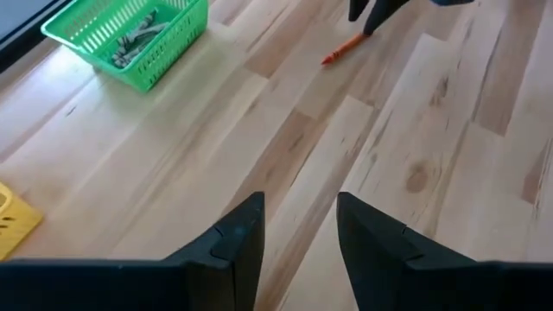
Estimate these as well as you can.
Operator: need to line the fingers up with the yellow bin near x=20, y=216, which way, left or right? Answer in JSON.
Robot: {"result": "left"}
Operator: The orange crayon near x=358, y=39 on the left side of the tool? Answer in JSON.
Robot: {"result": false}
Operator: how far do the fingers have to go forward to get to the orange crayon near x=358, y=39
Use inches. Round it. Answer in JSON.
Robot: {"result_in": 12}
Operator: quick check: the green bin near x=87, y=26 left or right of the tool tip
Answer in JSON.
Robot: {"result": "left"}
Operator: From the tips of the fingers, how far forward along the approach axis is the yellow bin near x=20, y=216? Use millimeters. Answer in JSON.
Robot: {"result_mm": 111}
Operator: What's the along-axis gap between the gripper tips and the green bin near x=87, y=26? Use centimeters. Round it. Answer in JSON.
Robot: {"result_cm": 25}
